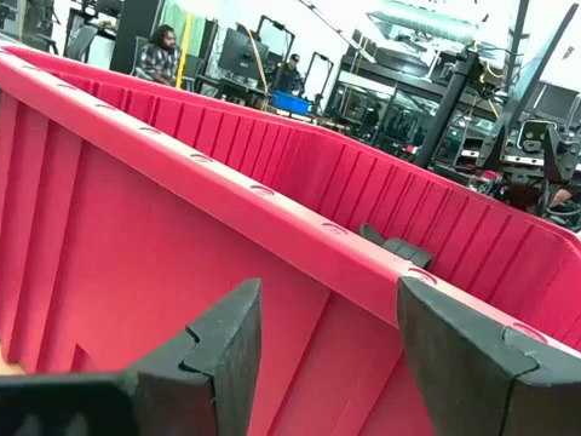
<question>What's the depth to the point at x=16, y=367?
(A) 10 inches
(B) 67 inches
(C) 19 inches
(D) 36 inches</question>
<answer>(A) 10 inches</answer>
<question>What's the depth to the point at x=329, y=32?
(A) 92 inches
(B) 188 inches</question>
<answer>(B) 188 inches</answer>
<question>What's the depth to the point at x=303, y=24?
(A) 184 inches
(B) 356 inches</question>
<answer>(A) 184 inches</answer>
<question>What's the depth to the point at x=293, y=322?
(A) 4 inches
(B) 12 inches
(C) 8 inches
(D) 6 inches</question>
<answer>(D) 6 inches</answer>
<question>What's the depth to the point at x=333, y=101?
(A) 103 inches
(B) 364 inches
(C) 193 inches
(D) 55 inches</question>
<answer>(C) 193 inches</answer>
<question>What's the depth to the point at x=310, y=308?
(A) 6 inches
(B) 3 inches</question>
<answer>(A) 6 inches</answer>
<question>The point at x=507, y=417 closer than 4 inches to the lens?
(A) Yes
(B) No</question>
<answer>(A) Yes</answer>
